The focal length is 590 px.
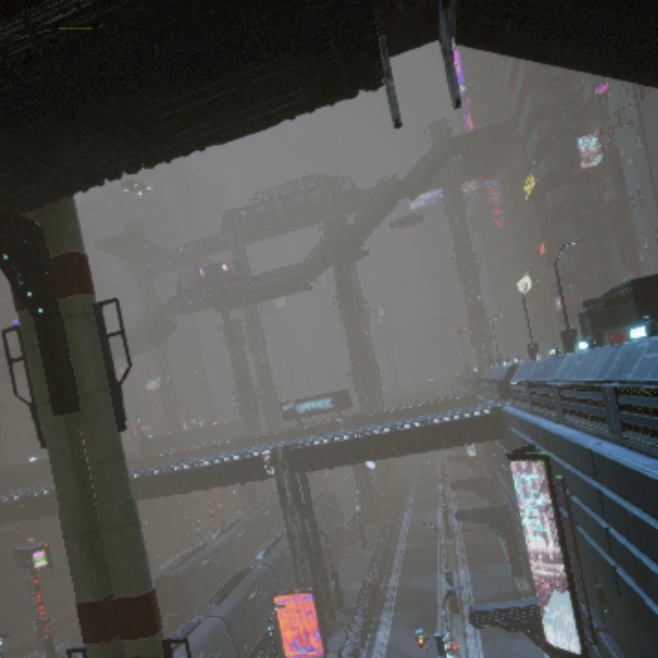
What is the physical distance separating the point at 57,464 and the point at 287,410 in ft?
160

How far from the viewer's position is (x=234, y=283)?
236 ft

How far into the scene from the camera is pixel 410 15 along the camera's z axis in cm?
1261

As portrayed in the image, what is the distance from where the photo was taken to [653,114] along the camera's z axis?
37.1 meters

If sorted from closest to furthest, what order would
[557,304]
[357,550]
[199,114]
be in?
[199,114] < [357,550] < [557,304]

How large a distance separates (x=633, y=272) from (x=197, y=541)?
5444 centimetres

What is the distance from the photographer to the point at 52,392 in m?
14.0

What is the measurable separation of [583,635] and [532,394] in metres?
9.68

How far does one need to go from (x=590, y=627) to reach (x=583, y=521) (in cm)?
400

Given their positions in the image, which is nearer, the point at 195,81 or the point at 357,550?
the point at 195,81

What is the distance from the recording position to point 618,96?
46.3 meters

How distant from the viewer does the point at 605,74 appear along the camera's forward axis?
12133 mm

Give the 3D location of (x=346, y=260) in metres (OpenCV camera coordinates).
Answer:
(1.69, -7.80, 75.08)

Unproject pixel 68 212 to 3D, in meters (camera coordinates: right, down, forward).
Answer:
(-6.81, -2.93, 15.22)

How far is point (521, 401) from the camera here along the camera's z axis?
28.6 metres

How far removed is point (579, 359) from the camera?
17.7 m

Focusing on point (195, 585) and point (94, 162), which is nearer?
point (94, 162)

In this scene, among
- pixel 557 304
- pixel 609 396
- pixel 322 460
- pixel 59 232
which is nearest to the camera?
pixel 609 396

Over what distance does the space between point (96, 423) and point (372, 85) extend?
10041mm

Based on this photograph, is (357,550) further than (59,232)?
Yes

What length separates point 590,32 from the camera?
11.1 meters

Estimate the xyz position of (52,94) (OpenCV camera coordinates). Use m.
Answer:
(-4.75, -3.89, 10.23)

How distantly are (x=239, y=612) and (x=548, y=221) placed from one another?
4737 centimetres
